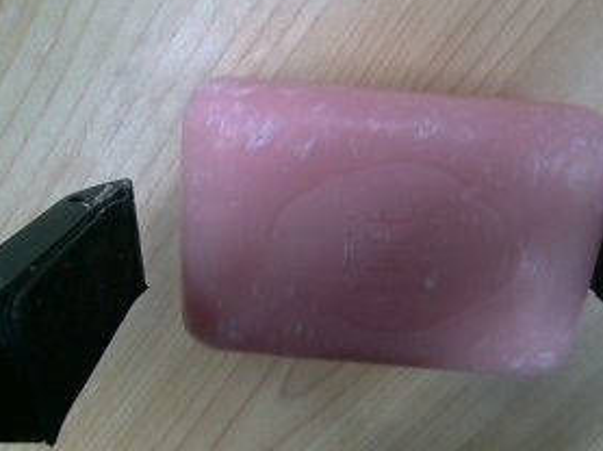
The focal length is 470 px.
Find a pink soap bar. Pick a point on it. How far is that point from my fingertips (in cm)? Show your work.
Where the fingertips would meet: pixel (357, 222), depth ≈ 11.4 cm
Pink soap bar: pixel (395, 213), depth ≈ 6.9 cm
Ahead = object depth - fingertip depth = 6.9 - 11.4 = -4.5 cm
Right of the fingertips ≈ 0.2 cm
Down from the fingertips ≈ -0.4 cm
Straight-line distance = √(ahead² + right² + down²) = √((-4.5)² + 0.2² + (-0.4)²) = 4.5 cm
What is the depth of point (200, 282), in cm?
7.4
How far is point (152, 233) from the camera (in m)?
0.116
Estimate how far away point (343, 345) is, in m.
0.079
